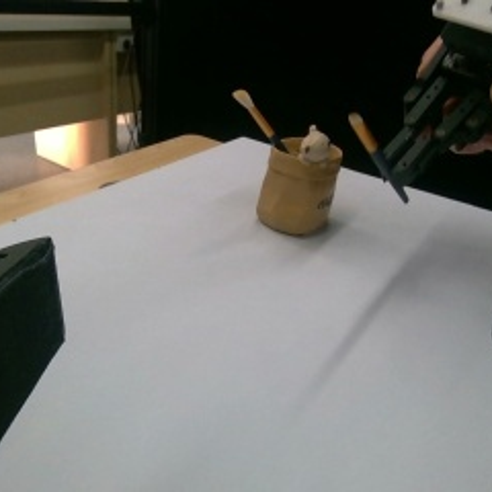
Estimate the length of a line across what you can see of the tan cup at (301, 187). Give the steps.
True size ≈ 7.0 cm
Opposite edges: (266, 178), (333, 195)
Size in the image = sqrt((333 - 266)^2 + (195 - 178)^2) = 69 px
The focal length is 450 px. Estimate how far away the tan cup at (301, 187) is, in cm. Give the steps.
Depth = focal length * true size / size in the image = 450 * 7.0 / 69 = 45.7 cm
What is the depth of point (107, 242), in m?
0.402
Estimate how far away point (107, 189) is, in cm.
49.7
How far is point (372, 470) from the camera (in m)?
0.235
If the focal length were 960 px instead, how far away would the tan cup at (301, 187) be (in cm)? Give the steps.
Depth = focal length * true size / size in the image = 960 * 7.0 / 69 = 97.4 cm
